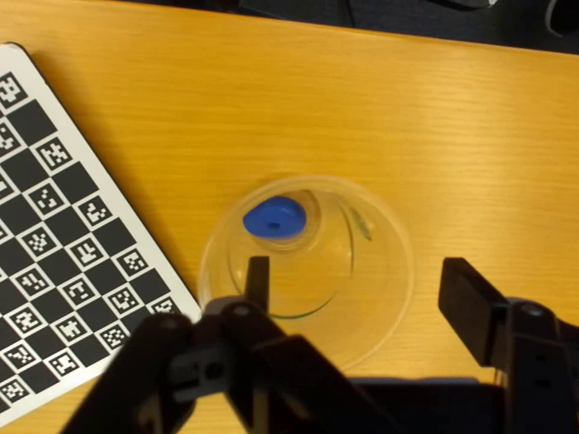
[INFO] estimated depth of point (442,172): 30cm
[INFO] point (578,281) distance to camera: 33cm
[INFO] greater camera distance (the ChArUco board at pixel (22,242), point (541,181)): point (541,181)
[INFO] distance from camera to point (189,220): 29cm
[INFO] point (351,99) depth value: 28cm
